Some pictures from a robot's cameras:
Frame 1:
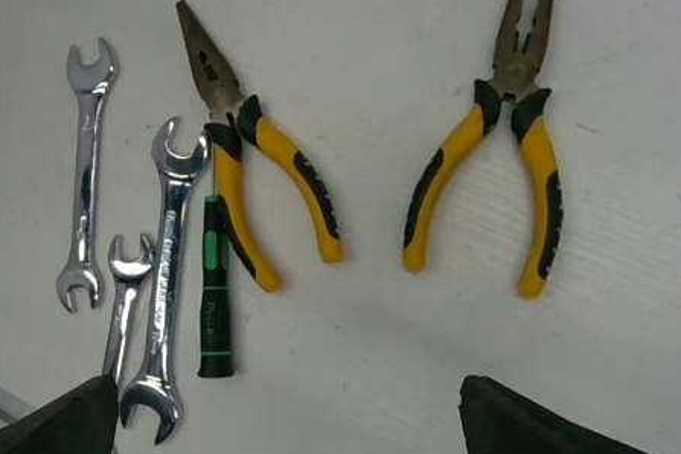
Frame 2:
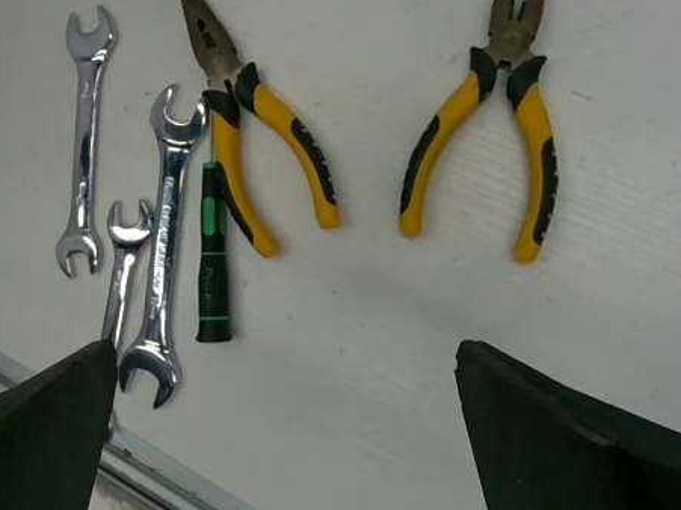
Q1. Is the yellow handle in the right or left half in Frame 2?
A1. right

